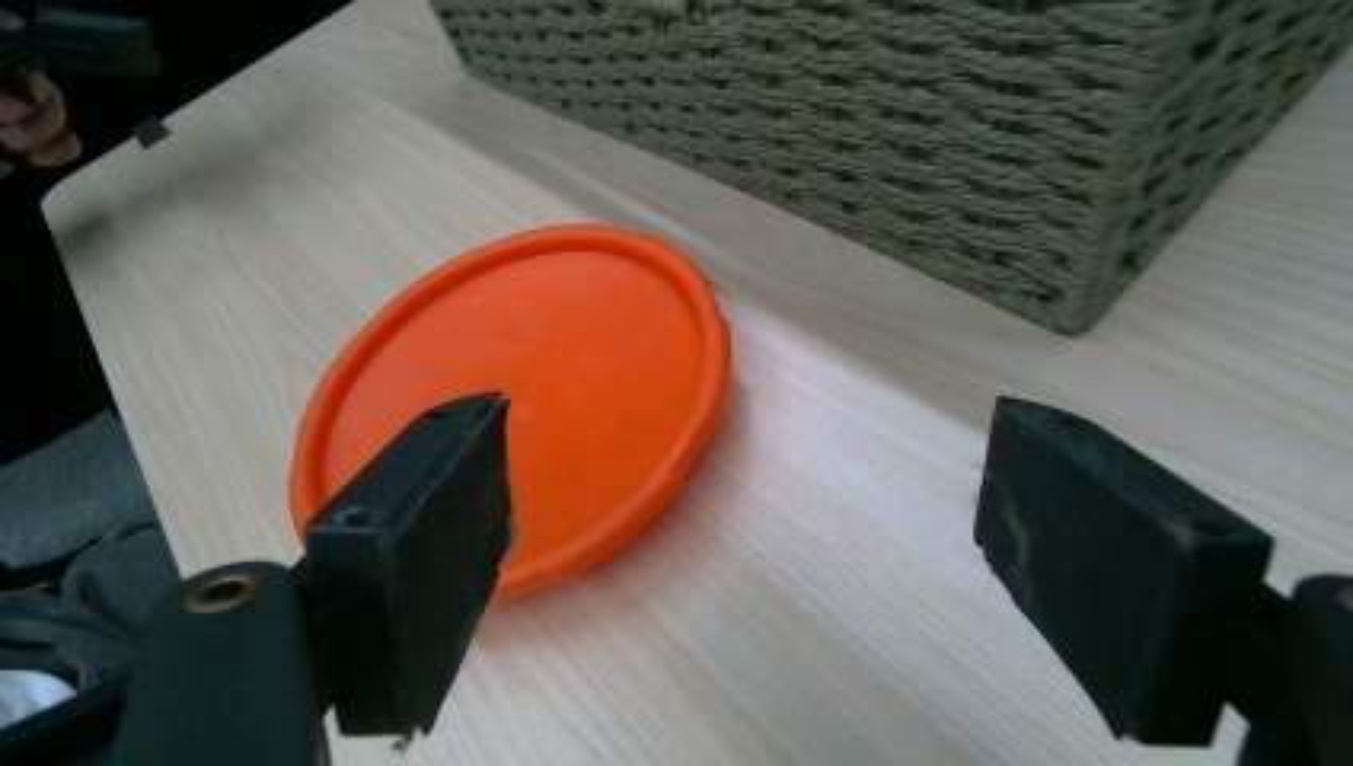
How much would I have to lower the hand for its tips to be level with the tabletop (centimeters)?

8.6

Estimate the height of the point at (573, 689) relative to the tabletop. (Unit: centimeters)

0.0

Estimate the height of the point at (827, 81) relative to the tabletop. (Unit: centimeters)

5.9

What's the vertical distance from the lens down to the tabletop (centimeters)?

17.8

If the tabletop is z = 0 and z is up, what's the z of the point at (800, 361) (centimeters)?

0.0

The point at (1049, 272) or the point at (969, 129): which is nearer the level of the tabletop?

point at (1049, 272)

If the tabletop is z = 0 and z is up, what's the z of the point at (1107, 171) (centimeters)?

5.6

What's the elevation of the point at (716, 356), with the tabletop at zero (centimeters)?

1.9

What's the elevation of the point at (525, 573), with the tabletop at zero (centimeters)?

2.3

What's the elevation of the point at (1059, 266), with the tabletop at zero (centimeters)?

2.6

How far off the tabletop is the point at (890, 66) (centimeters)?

6.9

